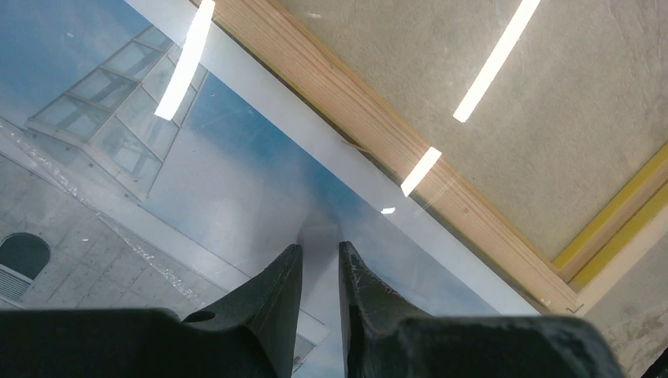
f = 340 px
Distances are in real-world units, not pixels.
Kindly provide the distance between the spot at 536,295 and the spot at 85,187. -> 0.215 m.
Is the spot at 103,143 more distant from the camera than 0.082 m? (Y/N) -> Y.
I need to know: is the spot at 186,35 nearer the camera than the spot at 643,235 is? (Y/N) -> Y.
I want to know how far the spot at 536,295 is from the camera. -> 0.176 m.
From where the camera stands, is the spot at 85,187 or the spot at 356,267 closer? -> The spot at 356,267.
